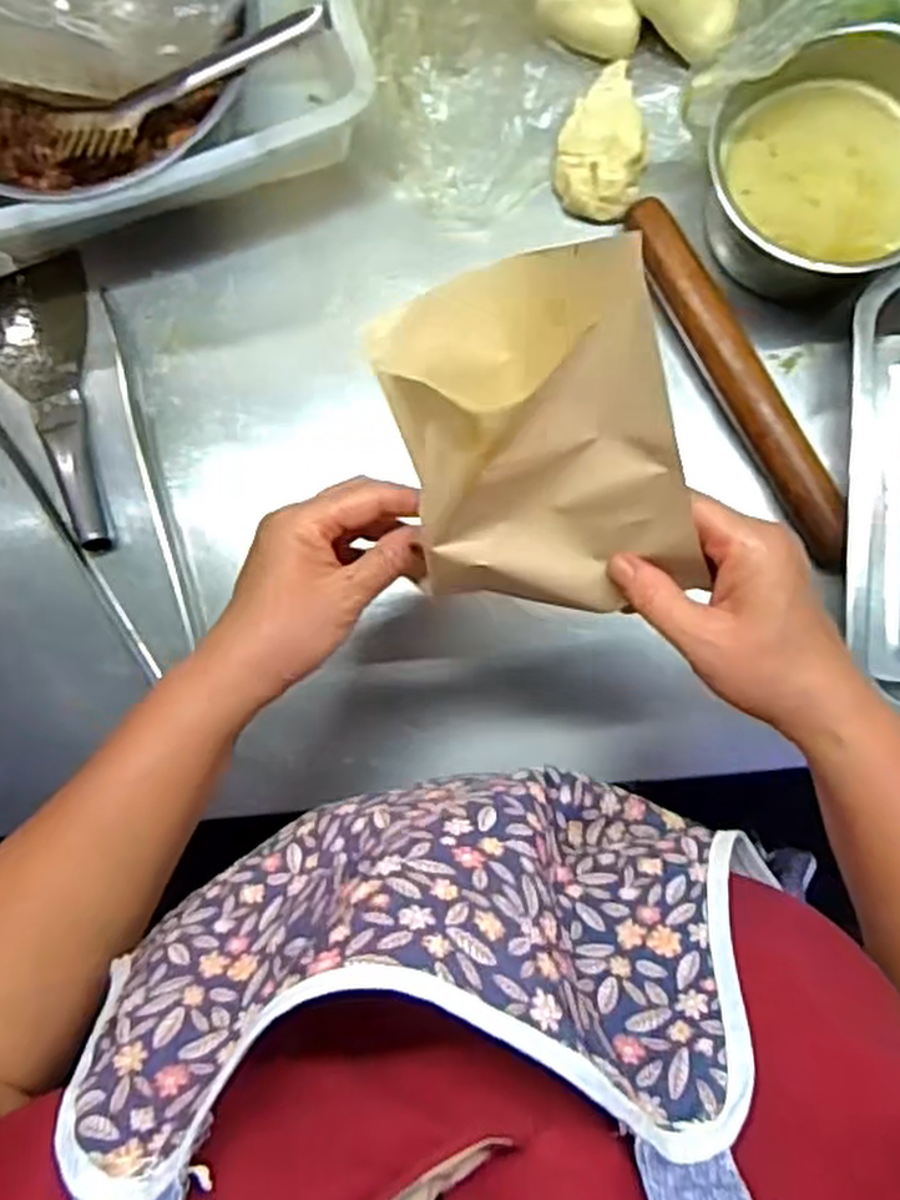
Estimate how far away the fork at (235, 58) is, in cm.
58.3
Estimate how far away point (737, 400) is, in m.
0.583
